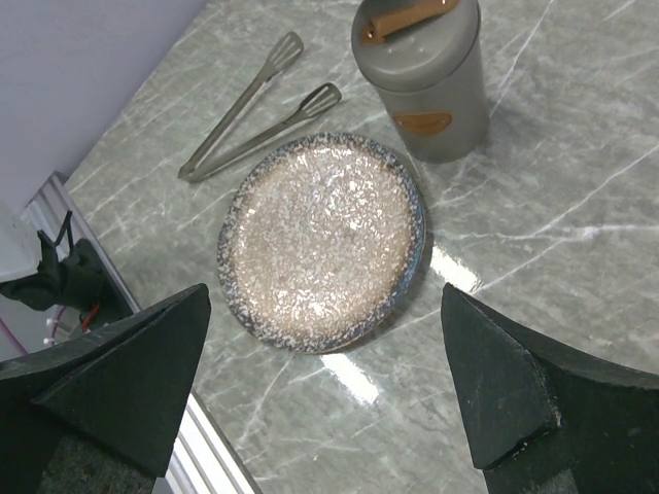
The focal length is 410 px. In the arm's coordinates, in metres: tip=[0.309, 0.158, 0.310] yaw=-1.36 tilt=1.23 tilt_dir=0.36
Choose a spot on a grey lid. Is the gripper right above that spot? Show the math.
Grey lid: at (422, 54)
Where the gripper would land: (450, 349)
Error right in the picture ≈ 0.022 m, ignoring height (the point only appears left of the landing spot because of the viewpoint)
Error up in the picture ≈ 0.218 m
Picture right, in the arm's axes = (cos(yaw), sin(yaw)) = (cos(-1.36), sin(-1.36)) = (0.209, -0.978)
Picture up, in the arm's axes = (-sin(yaw), cos(yaw)) = (0.978, 0.209)
Move = error right × picture right + error up × picture up = 0.022 × (0.209, -0.978) + 0.218 × (0.978, 0.209) = (0.218, 0.024) m
Target = tip + move = (0.309, 0.158) + (0.218, 0.024) = (0.527, 0.182) m
Distance to move = √(0.218² + 0.024²) = 0.219 m
Lined up (within 0.02 m)? 0.219 ≥ 0.02, so no
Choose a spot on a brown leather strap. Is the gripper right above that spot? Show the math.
Brown leather strap: at (383, 25)
Where the gripper would land: (450, 349)
Error right in the picture ≈ -0.005 m
Error up in the picture ≈ 0.244 m
Picture right, in the arm's axes = (cos(yaw), sin(yaw)) = (cos(-1.36), sin(-1.36)) = (0.209, -0.978)
Picture up, in the arm's axes = (-sin(yaw), cos(yaw)) = (0.978, 0.209)
Move = error right × picture right + error up × picture up = -0.005 × (0.209, -0.978) + 0.244 × (0.978, 0.209) = (0.238, 0.056) m
Target = tip + move = (0.309, 0.158) + (0.238, 0.056) = (0.547, 0.214) m
Distance to move = √(0.238² + 0.056²) = 0.244 m
Lined up (within 0.02 m)? 0.244 ≥ 0.02, so no
